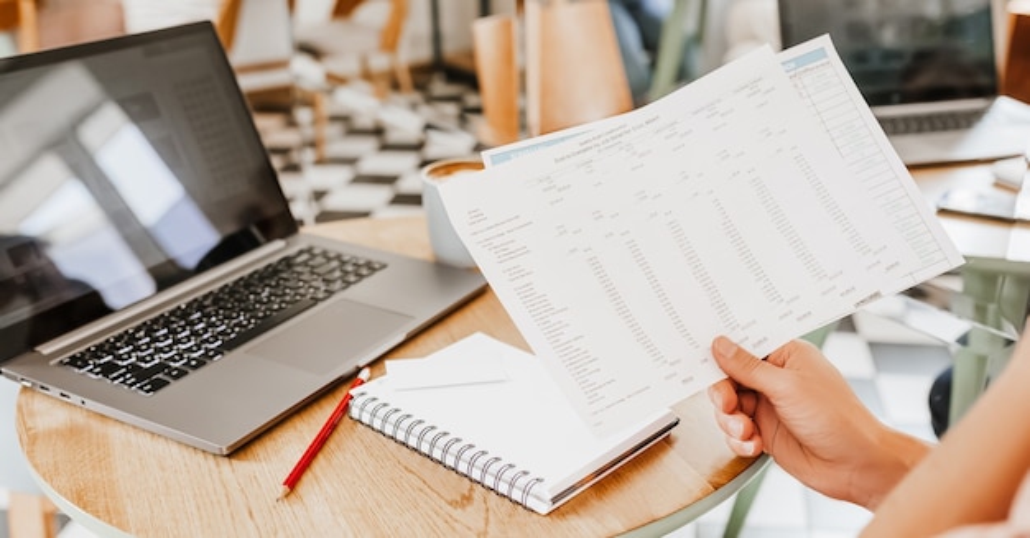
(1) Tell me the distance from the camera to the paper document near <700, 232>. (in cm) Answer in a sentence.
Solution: The paper document near <700, 232> sits 95.6 centimeters from the camera.
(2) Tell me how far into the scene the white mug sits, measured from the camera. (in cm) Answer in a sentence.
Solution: The estimated depth of the white mug from the camera is 122.6 centimeters.
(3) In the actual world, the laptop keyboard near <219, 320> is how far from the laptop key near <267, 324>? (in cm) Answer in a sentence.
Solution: Measured in 3D, the distance from the laptop keyboard near <219, 320> to the laptop key near <267, 324> is 4.0 centimeters.
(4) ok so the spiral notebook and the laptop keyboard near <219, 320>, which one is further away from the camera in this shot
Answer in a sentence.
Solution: Of the pair the spiral notebook and the laptop keyboard near <219, 320>, the one farther out is the laptop keyboard.
